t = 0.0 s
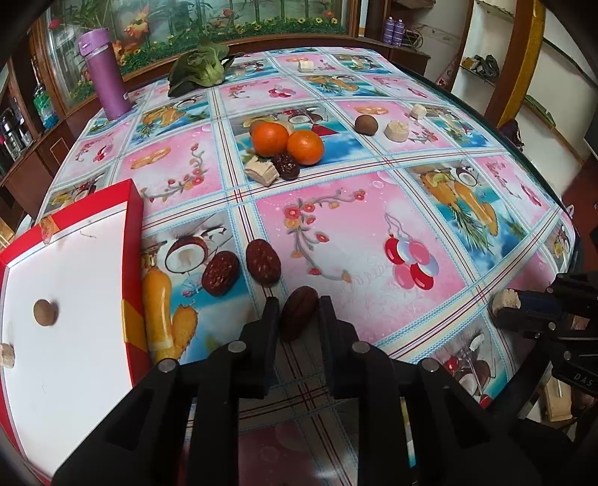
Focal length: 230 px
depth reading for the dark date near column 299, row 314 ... 4.6 inches.
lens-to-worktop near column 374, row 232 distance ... 6.2 inches.
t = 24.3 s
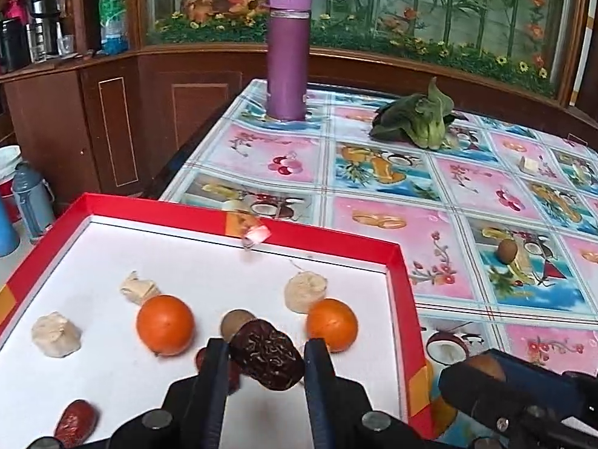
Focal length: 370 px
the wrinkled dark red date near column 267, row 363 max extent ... 1.0 inches.
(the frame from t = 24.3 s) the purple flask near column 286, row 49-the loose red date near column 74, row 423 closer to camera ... The loose red date.
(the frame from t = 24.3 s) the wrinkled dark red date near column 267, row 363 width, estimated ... 0.7 inches.
